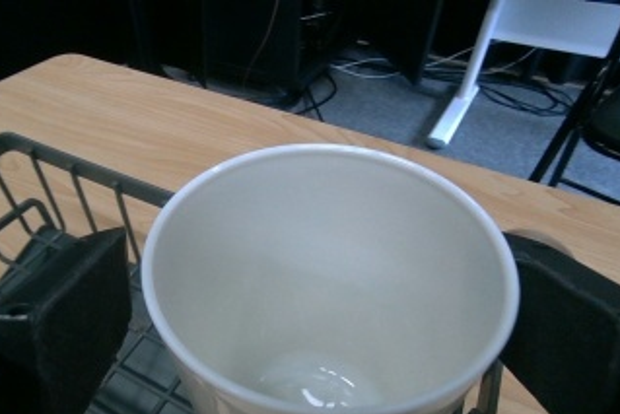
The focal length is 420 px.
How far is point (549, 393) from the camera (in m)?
0.072
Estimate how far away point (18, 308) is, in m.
0.061
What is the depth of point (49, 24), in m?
1.165
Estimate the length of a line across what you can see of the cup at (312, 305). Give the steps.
Physical size ≈ 6.0 cm
Opposite edges: (146, 305), (517, 305)
Size in the image = 517 - 146 = 371 px
